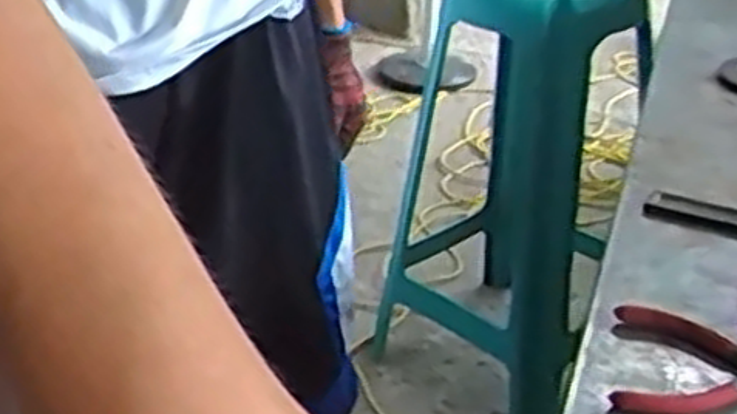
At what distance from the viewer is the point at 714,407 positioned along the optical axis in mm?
695

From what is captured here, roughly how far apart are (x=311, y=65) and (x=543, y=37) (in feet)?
2.449

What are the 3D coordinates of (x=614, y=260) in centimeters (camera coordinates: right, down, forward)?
(18.0, 3.9, 83.2)

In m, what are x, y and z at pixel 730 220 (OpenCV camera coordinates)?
(0.285, 0.009, 0.906)

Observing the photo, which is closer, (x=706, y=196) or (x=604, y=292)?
(x=604, y=292)

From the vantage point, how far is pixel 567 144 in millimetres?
1773

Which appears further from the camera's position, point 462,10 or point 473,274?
point 473,274

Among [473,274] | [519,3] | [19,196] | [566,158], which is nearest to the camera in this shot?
[19,196]

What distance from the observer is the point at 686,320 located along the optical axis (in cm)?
77.8

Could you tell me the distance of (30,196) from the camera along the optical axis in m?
0.188

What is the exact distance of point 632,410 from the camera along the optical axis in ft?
2.267

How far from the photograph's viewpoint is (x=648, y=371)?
0.733m

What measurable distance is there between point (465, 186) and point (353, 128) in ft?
4.905

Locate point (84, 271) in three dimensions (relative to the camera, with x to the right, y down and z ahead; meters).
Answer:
(-0.050, 0.011, 0.185)

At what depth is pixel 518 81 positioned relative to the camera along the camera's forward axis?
5.693 ft

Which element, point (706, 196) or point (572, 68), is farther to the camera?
point (572, 68)

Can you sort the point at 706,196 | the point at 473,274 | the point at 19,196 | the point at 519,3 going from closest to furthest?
the point at 19,196 < the point at 706,196 < the point at 519,3 < the point at 473,274

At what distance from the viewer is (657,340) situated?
2.485ft

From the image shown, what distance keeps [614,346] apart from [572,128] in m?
1.064

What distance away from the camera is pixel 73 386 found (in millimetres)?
177

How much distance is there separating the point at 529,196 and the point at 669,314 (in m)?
1.111

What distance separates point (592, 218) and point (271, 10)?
69.90 inches

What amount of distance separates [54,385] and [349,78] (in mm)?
907
